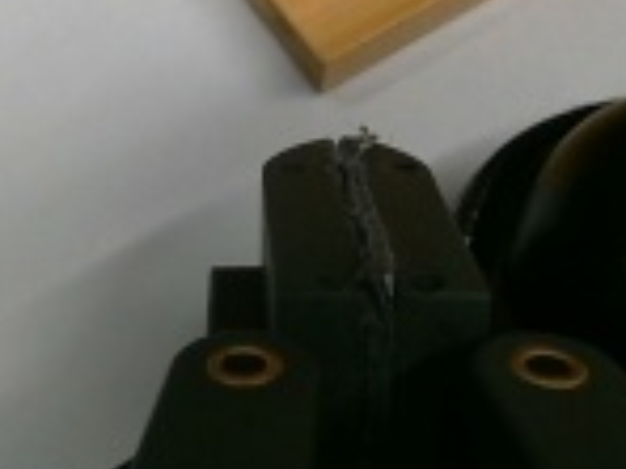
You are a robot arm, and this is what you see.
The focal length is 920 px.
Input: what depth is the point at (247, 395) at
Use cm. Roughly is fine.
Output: 7
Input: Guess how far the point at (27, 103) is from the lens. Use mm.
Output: 144
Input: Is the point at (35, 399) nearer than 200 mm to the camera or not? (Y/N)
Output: Y
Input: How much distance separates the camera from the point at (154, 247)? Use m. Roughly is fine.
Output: 0.14
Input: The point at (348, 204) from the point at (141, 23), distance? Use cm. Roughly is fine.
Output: 7
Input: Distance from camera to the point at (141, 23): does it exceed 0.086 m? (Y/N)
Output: Y
